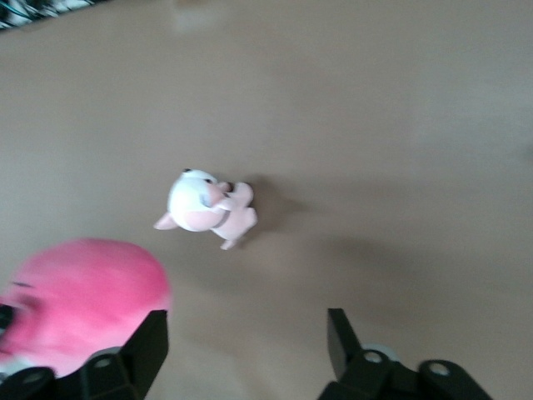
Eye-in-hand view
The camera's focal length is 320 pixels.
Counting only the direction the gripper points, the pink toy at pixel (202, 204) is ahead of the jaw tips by 396 millimeters.
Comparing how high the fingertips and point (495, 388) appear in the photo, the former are higher.
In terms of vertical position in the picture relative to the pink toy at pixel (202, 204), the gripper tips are further down.
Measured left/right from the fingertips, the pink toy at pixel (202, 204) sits 99 millimeters to the left.
